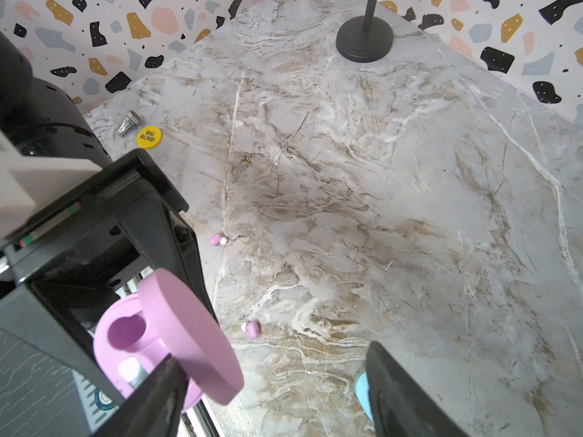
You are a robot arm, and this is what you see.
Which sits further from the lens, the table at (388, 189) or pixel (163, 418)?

The table at (388, 189), I'd say.

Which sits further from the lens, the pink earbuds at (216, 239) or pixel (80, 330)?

The pink earbuds at (216, 239), I'd say.

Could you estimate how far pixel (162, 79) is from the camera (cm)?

Pixel (162, 79) sits about 52.9 cm away.

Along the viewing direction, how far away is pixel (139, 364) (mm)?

105 mm.

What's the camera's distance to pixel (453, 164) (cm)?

It's 42.1 cm away.

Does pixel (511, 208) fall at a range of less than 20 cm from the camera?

nope

